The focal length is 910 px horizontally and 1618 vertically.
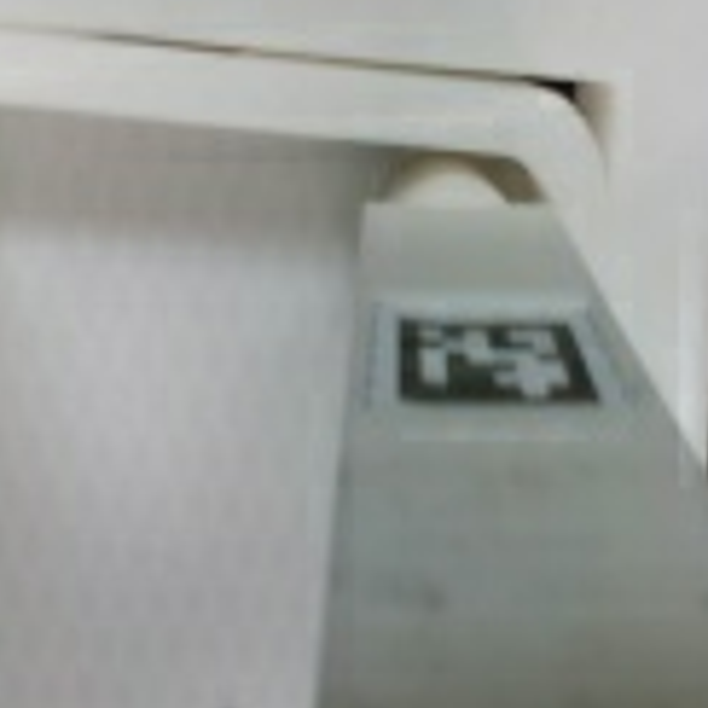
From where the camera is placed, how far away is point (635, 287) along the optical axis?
154mm

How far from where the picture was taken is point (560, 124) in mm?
150

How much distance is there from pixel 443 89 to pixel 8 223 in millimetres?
84

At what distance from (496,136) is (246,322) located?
0.057m

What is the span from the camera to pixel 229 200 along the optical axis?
179 mm

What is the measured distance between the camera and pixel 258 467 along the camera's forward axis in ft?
0.609

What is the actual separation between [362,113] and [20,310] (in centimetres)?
7.3

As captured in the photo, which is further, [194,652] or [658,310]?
[194,652]

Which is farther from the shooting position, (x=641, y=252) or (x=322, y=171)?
(x=322, y=171)

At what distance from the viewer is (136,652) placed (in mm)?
190

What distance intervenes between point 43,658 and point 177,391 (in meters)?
0.040

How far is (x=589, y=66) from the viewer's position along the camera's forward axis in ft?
0.491

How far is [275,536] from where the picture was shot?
18.7 centimetres

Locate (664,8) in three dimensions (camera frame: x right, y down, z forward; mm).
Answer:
(52, -33, 148)

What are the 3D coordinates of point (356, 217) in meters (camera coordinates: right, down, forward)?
(0.001, -0.015, 0.179)

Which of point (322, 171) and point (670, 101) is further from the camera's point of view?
point (322, 171)

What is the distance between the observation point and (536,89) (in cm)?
15.1

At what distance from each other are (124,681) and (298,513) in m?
0.040

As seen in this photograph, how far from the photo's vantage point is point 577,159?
5.96 inches

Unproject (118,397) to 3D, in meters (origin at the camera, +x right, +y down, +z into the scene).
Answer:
(-0.045, 0.005, 0.184)

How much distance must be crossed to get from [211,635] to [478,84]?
0.085 metres
